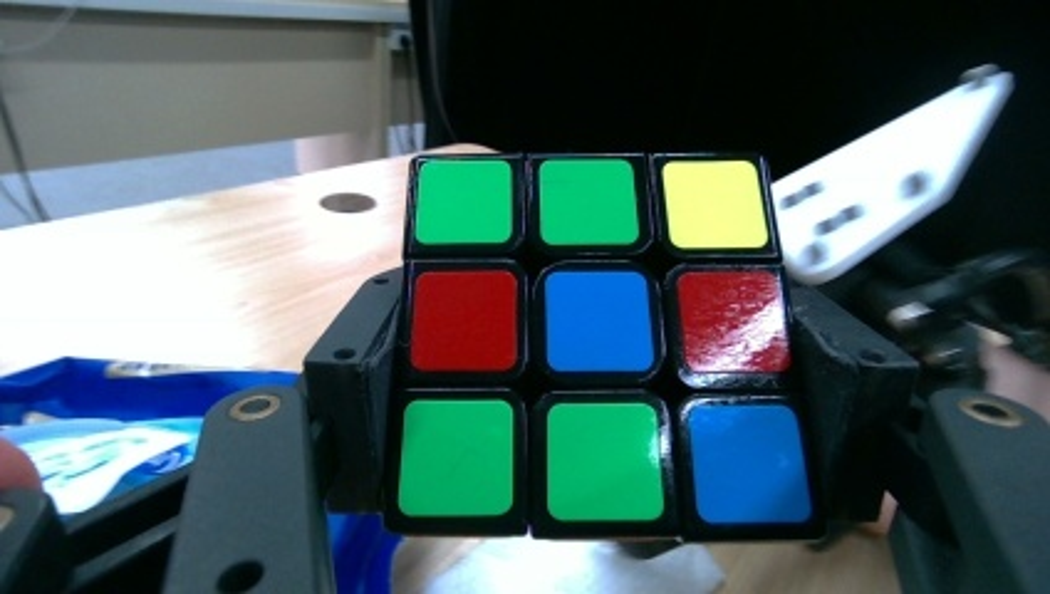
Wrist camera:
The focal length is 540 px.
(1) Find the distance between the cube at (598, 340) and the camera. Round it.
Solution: 3in.
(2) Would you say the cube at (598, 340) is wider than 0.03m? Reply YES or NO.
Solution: NO.
